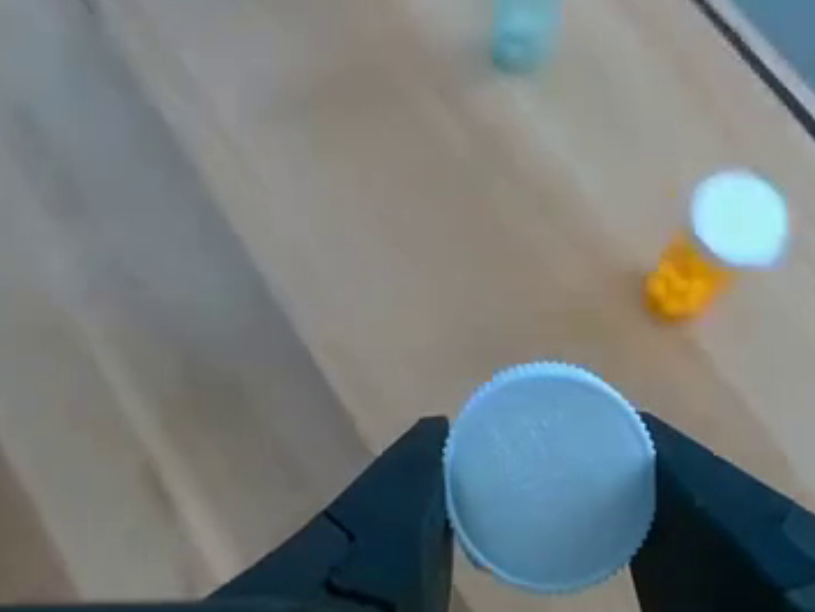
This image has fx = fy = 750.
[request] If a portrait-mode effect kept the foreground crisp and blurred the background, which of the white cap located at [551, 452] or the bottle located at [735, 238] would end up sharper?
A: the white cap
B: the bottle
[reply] A
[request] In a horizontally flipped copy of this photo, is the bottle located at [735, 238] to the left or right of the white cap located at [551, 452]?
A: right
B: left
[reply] B
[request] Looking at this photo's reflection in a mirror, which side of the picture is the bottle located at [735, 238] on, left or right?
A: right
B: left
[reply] B
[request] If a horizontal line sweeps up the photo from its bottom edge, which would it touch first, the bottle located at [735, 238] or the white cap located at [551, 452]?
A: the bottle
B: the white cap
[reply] B
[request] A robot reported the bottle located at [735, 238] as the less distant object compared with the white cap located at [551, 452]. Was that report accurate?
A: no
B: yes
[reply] A
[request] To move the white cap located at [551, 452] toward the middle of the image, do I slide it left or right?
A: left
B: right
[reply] A
